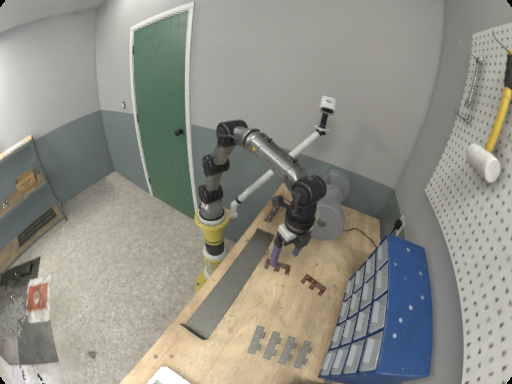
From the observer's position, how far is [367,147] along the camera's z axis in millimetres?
861

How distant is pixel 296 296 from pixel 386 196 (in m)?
0.779

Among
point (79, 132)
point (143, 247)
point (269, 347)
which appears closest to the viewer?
point (269, 347)

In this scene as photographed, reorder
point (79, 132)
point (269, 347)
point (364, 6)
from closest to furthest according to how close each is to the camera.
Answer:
point (269, 347), point (364, 6), point (79, 132)

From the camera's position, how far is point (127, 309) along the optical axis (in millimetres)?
1108

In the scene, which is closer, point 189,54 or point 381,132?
point 381,132

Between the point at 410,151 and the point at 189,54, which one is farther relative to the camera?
the point at 189,54

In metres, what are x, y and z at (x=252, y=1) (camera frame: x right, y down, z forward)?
(-0.019, -1.056, 0.676)

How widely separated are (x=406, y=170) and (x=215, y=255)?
1.153 metres

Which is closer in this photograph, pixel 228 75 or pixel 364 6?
pixel 364 6

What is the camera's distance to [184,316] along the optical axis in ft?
1.625

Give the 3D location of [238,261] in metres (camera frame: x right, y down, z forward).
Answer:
(-0.067, 0.268, 0.698)

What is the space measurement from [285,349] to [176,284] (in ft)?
4.185

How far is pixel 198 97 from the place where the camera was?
118.2 centimetres

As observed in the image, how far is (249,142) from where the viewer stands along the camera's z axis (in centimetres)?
44.4

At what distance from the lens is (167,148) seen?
1.624 metres

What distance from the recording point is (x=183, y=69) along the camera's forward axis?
1109 millimetres

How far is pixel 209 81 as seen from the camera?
3.539ft

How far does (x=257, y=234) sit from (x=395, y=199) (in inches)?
29.53

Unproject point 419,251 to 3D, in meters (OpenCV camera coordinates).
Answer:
(0.498, 0.181, 0.408)

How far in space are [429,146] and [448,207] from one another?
375mm

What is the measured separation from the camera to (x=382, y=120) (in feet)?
2.466

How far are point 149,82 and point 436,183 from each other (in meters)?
2.020
